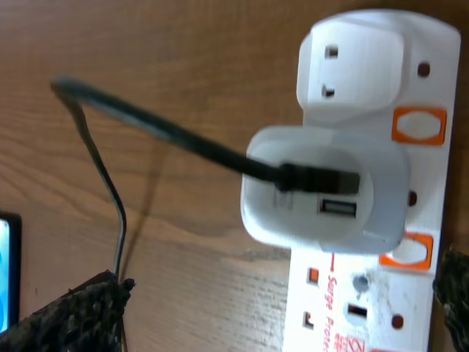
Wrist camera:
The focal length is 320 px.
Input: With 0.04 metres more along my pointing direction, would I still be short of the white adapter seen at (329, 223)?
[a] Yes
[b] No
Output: b
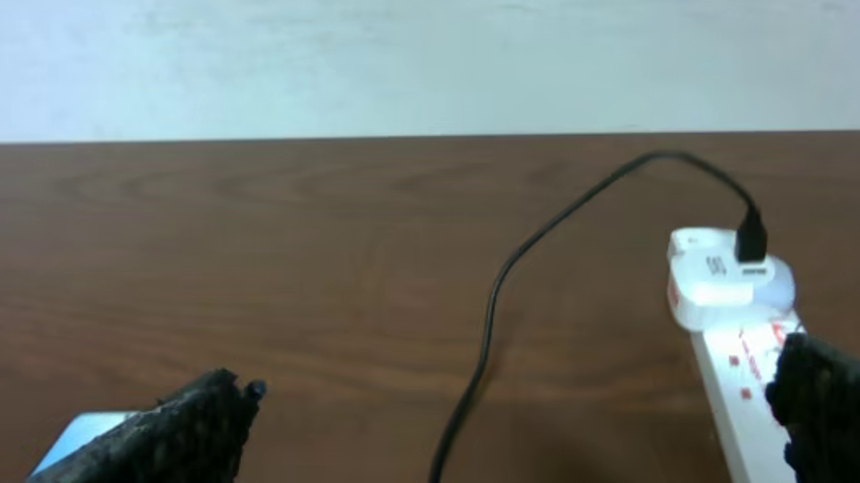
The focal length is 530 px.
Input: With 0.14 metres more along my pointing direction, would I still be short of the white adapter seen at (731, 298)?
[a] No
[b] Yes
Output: b
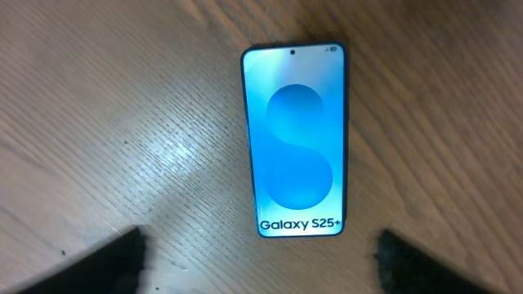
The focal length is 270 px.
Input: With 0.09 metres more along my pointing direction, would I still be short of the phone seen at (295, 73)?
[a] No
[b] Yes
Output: b
